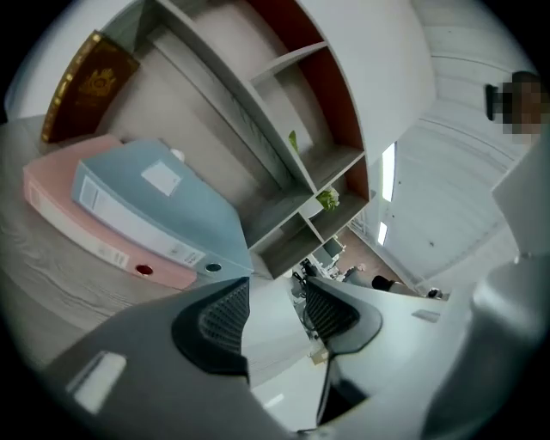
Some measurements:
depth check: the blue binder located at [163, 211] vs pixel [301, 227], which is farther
pixel [301, 227]

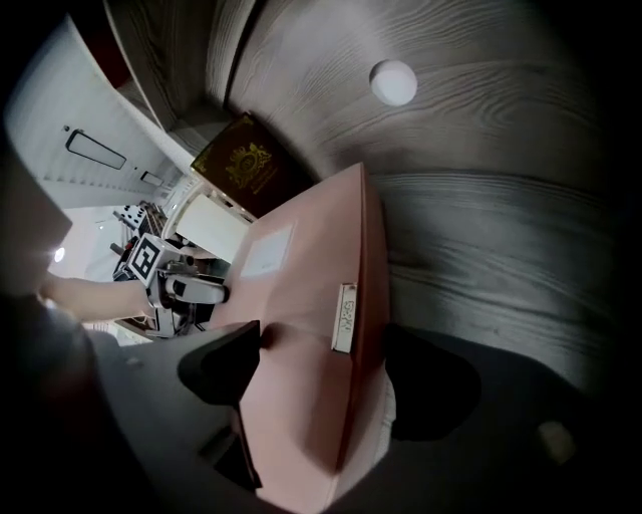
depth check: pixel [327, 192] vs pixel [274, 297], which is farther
pixel [327, 192]

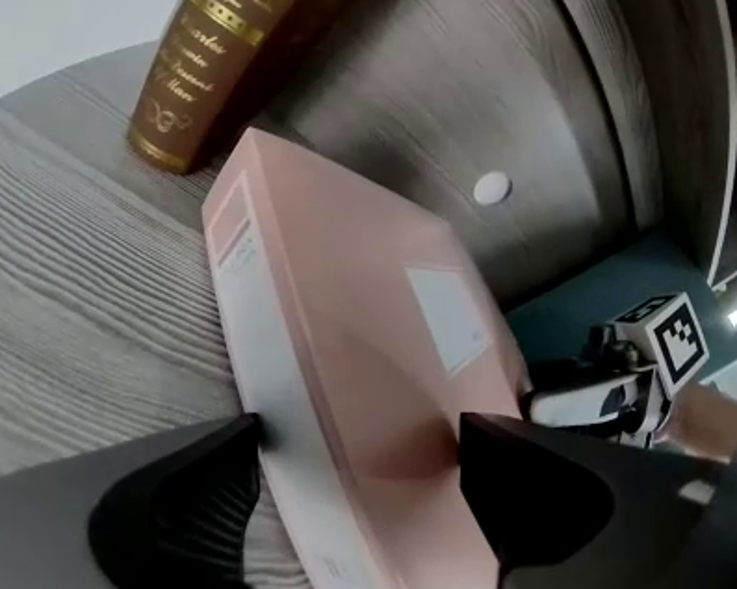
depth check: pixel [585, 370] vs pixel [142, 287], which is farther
pixel [585, 370]

